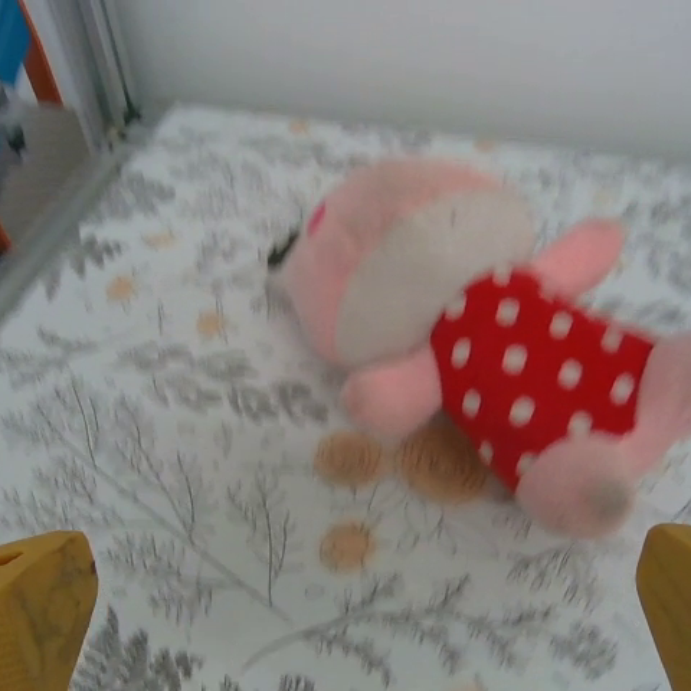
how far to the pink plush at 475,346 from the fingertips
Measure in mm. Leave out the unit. 135
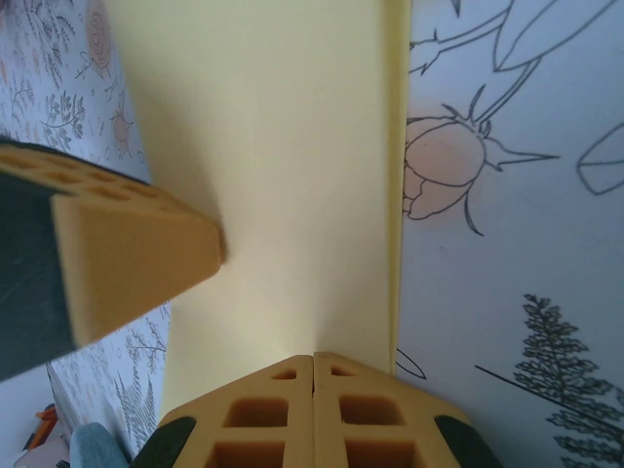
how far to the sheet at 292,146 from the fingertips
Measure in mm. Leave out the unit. 54
